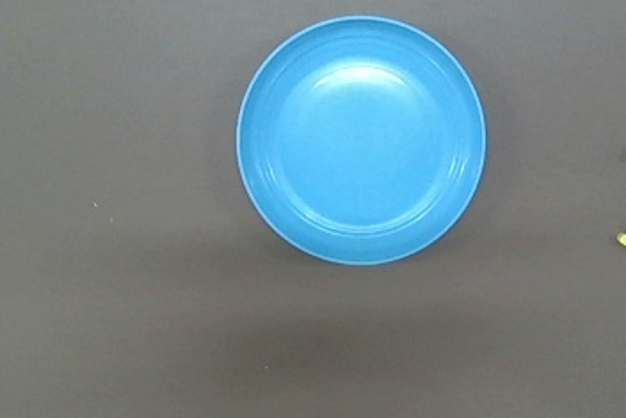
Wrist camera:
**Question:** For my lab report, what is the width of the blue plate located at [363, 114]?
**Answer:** approx. 0.196 meters

